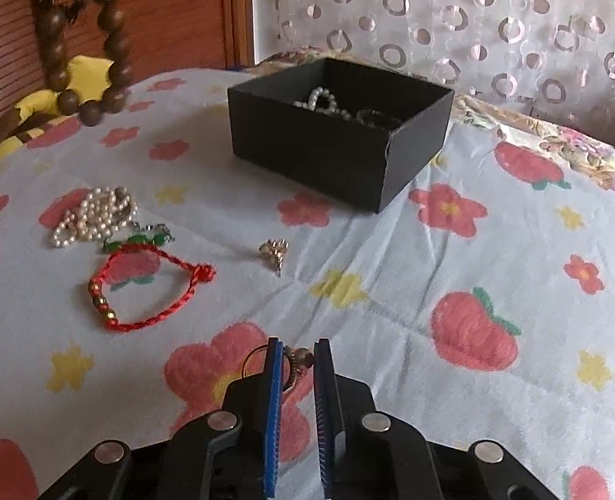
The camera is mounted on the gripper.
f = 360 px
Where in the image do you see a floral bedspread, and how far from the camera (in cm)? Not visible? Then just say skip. [418, 276], 19 cm
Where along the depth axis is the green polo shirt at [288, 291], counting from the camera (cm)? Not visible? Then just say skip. skip
